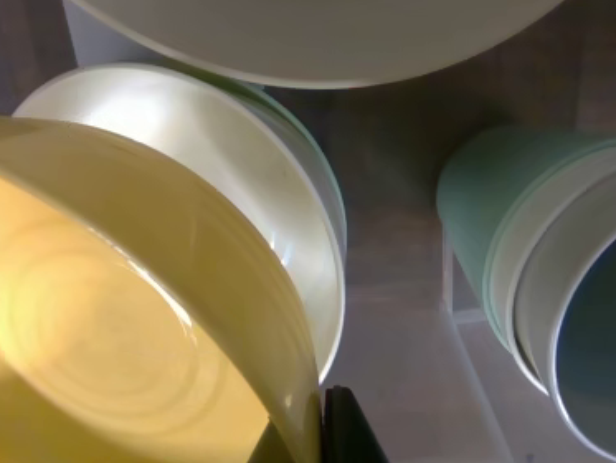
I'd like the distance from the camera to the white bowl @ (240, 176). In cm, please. ~15.7 centimeters
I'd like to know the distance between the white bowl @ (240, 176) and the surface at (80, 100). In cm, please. ~5.0 centimeters
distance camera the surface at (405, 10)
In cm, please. ~16.5 centimeters
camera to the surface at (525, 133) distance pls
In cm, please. ~20.2 centimeters
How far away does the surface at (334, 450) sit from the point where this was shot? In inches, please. ~2.7 inches
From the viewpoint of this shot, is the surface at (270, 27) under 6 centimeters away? nope
